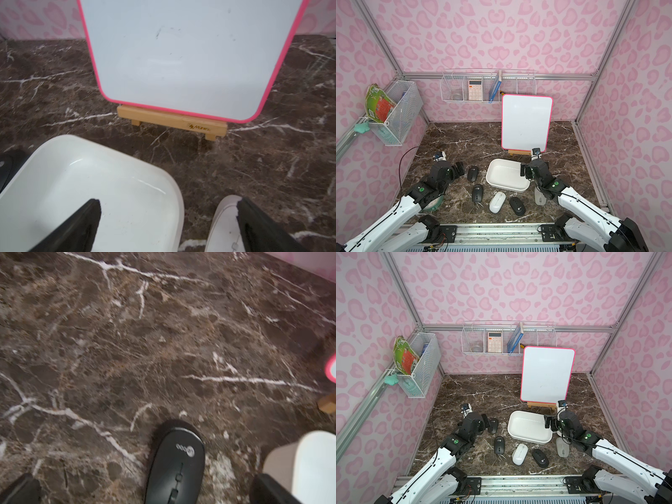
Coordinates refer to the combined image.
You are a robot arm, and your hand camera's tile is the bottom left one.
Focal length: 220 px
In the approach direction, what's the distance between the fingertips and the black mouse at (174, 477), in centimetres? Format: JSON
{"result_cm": 8.7}
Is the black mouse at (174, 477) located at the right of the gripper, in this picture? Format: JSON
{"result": true}
